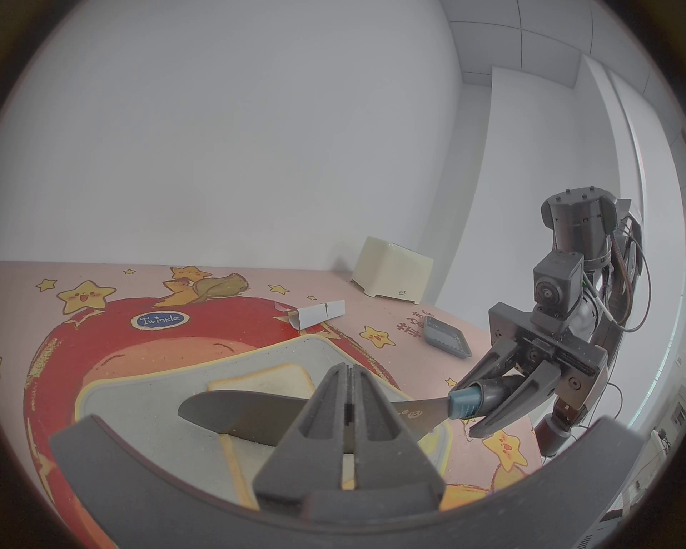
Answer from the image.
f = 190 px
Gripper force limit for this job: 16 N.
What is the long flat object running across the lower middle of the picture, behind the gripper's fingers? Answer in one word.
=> Knife
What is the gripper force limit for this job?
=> 16 N
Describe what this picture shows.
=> A robot's gripper is in front of a table with a colourful cartoon star cover, where a second robot arm holds a knife over a light cutting board with bread on it.
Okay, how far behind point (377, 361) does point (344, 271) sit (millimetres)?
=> 486
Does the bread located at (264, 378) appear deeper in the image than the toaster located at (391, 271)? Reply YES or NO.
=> NO
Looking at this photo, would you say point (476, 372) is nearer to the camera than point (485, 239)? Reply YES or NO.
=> YES
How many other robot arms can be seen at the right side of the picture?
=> There is one robot arm at the right side.
